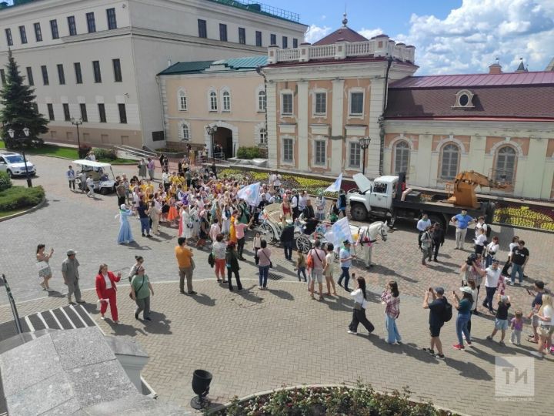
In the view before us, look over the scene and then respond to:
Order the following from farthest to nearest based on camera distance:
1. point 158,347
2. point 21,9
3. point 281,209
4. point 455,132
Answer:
point 21,9 → point 455,132 → point 281,209 → point 158,347

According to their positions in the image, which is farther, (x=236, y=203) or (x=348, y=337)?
(x=236, y=203)

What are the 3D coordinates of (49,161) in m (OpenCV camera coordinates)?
(-19.56, -4.01, 36.31)

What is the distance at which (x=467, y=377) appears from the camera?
343 inches

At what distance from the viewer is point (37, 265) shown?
1230 cm

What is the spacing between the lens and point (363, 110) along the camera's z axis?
87.4ft

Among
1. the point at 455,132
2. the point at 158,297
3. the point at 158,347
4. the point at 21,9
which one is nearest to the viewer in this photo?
the point at 158,347

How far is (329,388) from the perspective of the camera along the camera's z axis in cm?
802

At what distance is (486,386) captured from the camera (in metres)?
8.37

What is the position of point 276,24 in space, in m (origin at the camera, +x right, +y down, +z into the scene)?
(-0.05, -22.79, 52.41)

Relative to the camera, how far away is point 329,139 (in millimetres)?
28375

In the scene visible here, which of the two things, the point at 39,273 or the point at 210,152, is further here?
the point at 210,152

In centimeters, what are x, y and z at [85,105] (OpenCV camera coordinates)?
(-2016, -1083, 4450)

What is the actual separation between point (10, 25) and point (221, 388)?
182 feet

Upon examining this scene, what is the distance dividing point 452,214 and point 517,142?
733cm

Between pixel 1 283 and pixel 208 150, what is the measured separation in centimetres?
2882

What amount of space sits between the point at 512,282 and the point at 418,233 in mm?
5285

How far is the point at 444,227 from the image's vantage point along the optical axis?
60.4 feet

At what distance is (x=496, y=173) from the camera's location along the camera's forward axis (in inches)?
904

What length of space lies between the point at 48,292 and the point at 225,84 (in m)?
27.5

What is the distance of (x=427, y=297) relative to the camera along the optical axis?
9438mm

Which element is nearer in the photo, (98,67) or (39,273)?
(39,273)

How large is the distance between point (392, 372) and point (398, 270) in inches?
248
